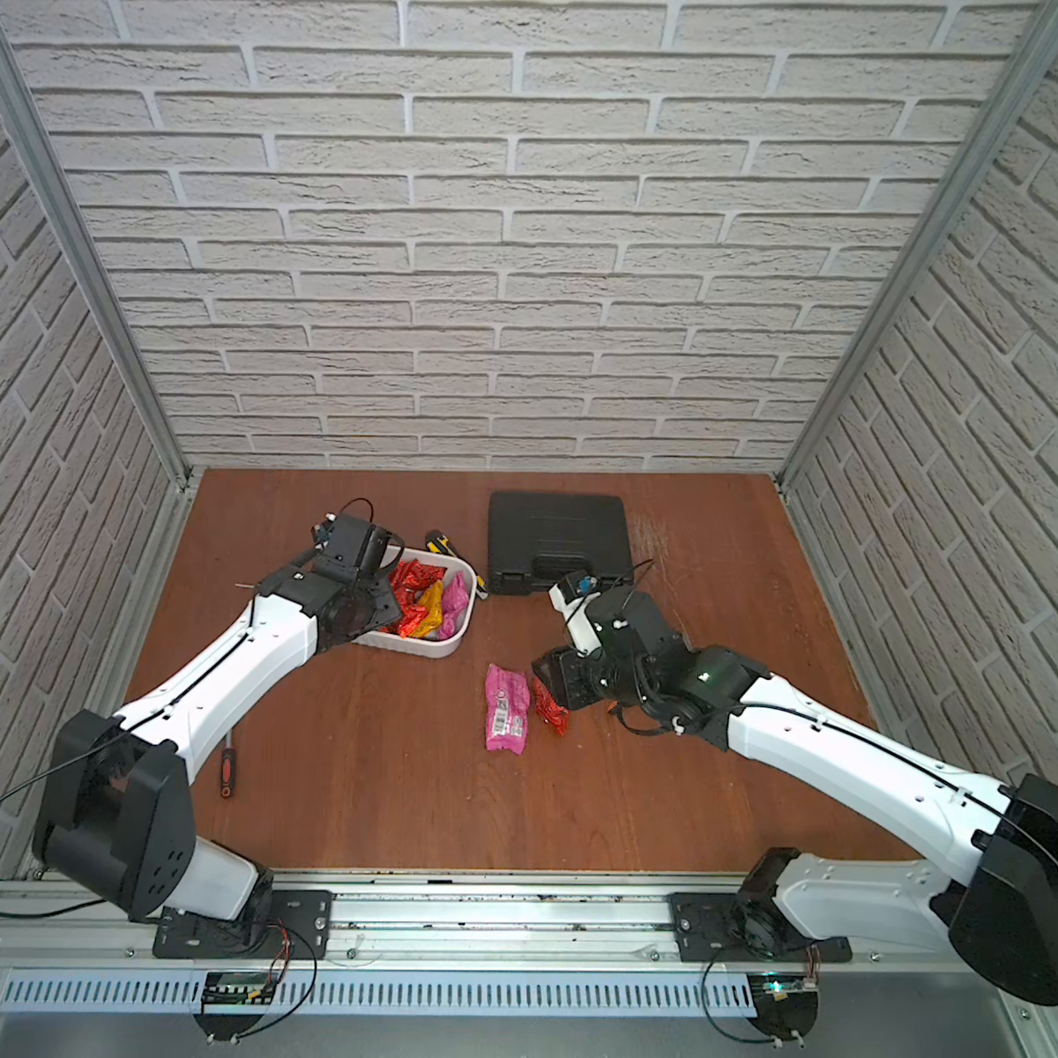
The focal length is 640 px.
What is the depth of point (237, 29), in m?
0.730
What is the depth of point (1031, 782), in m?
0.439
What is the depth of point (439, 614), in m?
0.953
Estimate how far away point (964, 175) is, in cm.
82.8
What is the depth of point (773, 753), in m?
0.526
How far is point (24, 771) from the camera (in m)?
0.833
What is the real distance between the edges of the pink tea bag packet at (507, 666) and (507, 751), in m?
0.118
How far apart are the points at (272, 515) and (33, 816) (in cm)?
57.7
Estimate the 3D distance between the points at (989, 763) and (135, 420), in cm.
135.8
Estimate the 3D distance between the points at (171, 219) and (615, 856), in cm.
104.9
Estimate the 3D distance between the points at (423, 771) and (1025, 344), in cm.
91.0
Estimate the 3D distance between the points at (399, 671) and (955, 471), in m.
0.818
